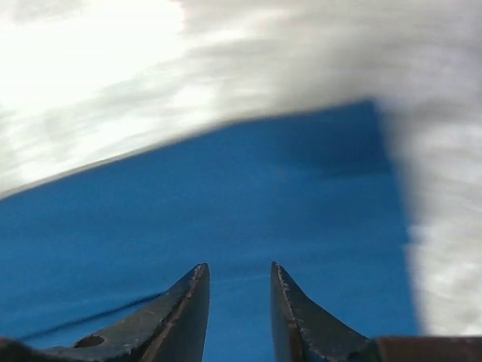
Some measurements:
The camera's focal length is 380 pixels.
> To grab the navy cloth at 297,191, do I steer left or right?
right
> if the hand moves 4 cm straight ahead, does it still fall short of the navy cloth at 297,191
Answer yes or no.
yes
